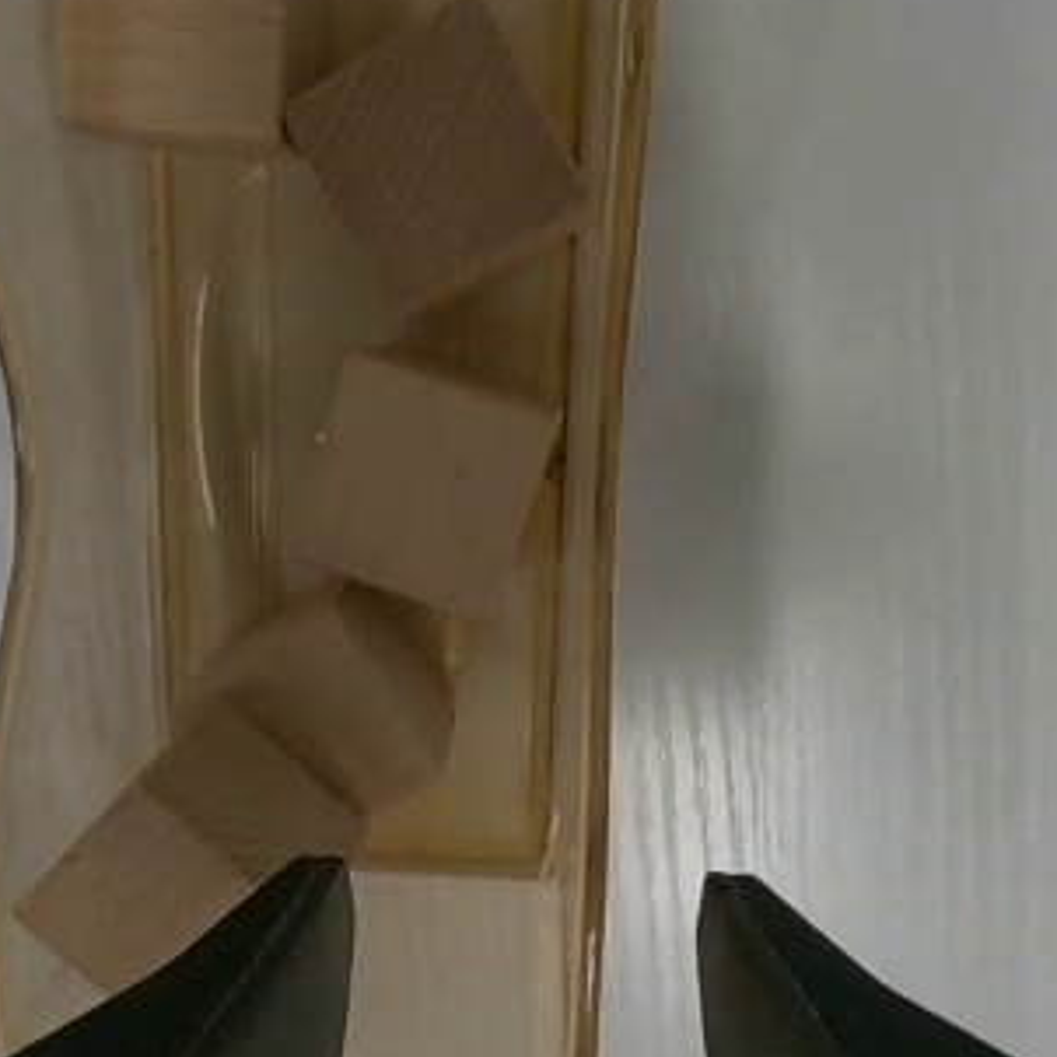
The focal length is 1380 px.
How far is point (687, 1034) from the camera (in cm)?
24.5
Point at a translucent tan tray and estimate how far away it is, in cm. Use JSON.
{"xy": [173, 299], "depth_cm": 20.9}
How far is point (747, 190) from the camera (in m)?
0.202
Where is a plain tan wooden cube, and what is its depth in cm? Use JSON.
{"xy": [428, 141], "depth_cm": 16.4}
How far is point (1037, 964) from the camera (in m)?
0.238
